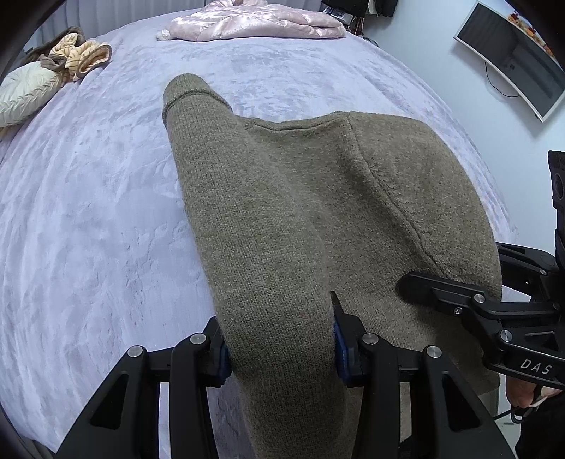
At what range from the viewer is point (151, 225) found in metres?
0.187

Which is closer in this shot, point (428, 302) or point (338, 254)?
point (428, 302)

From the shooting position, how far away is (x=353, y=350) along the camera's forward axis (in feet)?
0.231

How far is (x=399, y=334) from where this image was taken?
4.46 inches

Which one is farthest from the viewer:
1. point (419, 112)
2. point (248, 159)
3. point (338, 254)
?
point (419, 112)

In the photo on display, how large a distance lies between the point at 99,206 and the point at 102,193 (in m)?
0.019

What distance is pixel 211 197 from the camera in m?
0.086

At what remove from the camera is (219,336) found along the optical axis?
78 mm

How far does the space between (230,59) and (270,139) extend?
1.188ft

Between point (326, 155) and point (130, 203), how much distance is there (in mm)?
204

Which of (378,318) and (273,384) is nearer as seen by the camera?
(273,384)

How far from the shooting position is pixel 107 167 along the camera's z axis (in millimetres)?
203

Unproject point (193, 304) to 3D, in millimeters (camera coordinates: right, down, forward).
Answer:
(-75, 52, 165)

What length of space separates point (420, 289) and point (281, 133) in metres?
0.150

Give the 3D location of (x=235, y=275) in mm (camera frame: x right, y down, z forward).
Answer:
(-19, 13, 81)

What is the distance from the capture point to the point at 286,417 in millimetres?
70

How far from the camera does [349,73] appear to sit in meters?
0.385
